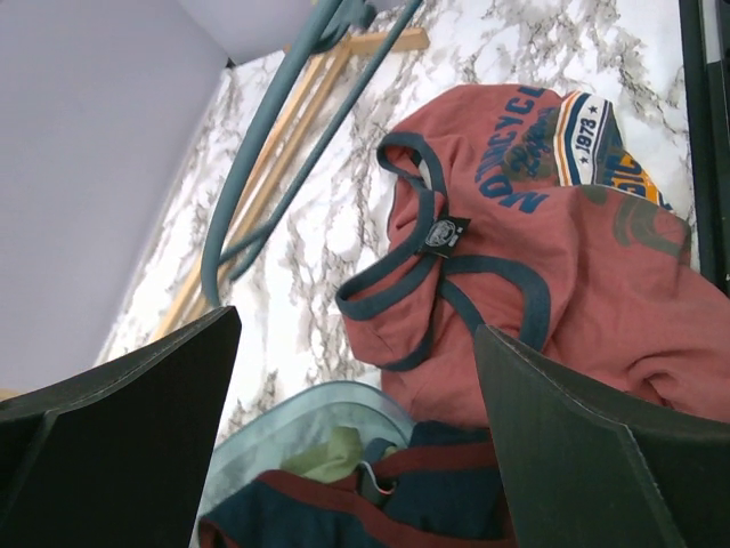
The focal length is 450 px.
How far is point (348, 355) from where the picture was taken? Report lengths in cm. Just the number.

44.4

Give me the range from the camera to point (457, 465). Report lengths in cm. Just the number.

27.0

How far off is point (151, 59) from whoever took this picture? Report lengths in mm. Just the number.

751

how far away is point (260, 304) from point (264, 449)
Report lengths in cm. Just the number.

20.5

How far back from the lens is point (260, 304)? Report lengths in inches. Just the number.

21.1

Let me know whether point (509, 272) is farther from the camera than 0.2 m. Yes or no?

yes

